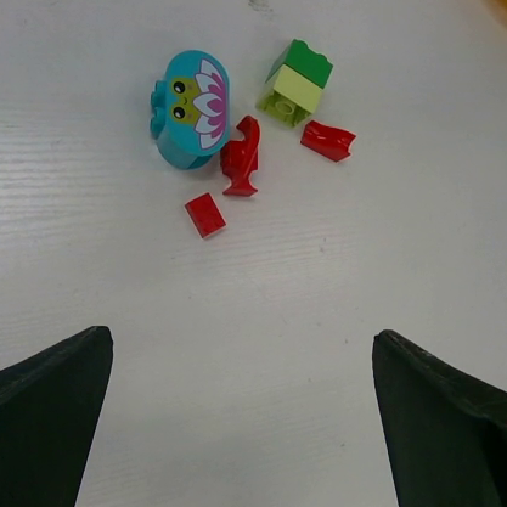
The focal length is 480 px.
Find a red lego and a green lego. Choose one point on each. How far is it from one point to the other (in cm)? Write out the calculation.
Red lego: pixel (238, 155), depth ≈ 29.9 cm
Green lego: pixel (308, 63), depth ≈ 30.4 cm
Difference across the image ≈ 7.5 cm
Depth difference = 30.4 - 29.9 = 0.5 cm
Straight-line distance = √(difference across the image² + depth difference²) = √(7.5² + 0.5²) = 7.5 cm
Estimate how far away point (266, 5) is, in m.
0.328
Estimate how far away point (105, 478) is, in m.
0.276
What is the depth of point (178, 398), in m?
0.294
